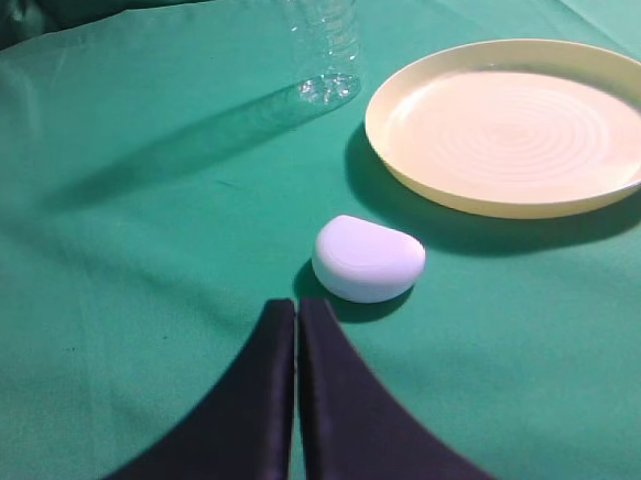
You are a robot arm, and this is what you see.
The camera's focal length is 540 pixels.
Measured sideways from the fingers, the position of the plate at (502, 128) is 0.139 meters to the right.
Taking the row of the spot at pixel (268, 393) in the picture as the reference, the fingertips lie above it.
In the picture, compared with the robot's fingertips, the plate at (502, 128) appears higher.
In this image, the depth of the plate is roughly 0.363 meters.
